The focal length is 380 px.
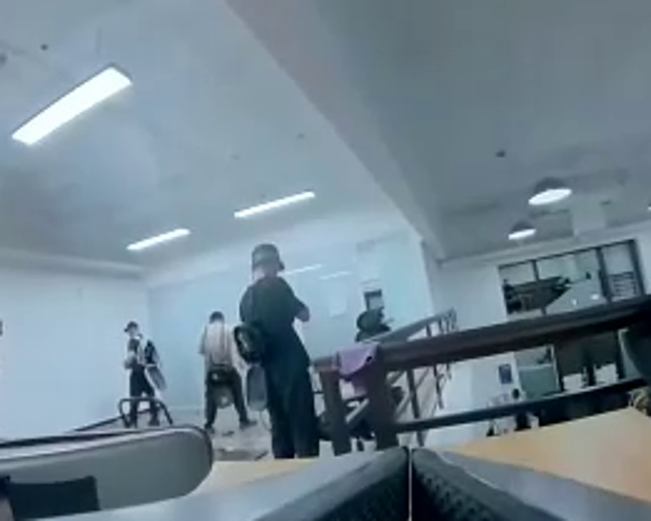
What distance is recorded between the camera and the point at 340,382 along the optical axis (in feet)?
3.694

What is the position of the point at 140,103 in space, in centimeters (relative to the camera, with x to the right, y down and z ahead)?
(-190.6, -156.0, 363.3)

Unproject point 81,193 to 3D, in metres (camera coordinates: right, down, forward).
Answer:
(-3.365, -0.906, 4.909)

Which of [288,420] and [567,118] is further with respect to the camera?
[567,118]

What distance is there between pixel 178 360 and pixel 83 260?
2266 millimetres

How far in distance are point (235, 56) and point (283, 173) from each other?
7.263ft

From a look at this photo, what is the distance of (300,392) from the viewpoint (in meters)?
2.245

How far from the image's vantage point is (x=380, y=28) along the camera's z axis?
283.2 centimetres

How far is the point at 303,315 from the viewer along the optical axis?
94.37 inches

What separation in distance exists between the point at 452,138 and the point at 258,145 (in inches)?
96.30

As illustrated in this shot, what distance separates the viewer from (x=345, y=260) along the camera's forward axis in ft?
19.544

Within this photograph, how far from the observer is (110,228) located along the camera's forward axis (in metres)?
5.967

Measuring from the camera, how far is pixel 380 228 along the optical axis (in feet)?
19.157

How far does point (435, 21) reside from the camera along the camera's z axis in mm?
2739

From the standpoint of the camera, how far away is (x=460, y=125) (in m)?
4.192

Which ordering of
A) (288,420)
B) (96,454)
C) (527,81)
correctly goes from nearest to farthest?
(96,454) < (288,420) < (527,81)

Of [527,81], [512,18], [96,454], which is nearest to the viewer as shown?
[96,454]

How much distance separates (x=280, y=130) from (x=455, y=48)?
2.227m

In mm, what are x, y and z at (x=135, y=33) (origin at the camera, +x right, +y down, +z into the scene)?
(-1628, -1833, 2810)

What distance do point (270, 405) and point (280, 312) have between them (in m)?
0.573

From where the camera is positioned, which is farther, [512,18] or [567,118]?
[567,118]

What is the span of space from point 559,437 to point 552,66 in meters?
3.855

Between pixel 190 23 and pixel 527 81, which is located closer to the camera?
pixel 190 23
